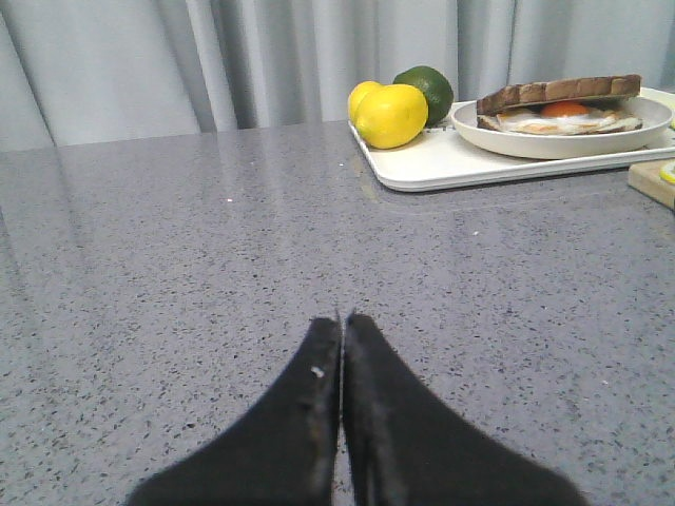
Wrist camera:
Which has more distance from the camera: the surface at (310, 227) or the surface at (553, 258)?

The surface at (310, 227) is further.

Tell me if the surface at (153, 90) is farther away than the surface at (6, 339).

Yes

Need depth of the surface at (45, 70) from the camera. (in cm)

I'd estimate 65.7 cm.

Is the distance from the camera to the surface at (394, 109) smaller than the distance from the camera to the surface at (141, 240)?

No

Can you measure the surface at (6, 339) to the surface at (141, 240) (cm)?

Close to 12.0 cm.

